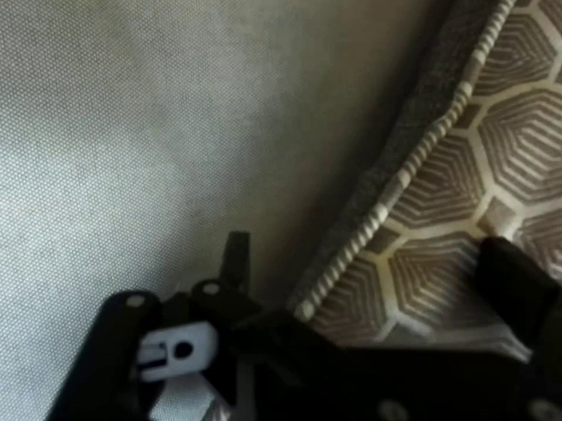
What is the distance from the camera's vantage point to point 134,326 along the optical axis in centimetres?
9.9

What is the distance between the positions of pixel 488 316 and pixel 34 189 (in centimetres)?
18.2

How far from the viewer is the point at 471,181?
16.4 cm

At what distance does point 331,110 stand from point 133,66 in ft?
0.348

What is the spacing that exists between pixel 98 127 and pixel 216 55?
0.066 metres

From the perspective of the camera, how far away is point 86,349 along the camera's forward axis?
0.091m

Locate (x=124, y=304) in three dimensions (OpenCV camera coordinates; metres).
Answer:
(-0.038, 0.023, 0.105)

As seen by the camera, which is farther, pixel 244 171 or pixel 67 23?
pixel 244 171

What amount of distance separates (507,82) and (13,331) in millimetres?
227

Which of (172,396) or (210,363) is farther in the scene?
(172,396)

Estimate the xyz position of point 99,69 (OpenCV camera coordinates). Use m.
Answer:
(-0.079, -0.061, 0.185)

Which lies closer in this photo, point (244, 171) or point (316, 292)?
point (316, 292)

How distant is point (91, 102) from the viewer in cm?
18.4

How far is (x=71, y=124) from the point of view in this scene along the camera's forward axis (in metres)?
0.181

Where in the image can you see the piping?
(379, 213)

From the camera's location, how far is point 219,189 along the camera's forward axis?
21.3 centimetres

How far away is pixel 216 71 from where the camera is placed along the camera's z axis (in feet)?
0.684

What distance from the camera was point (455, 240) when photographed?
15.8 cm
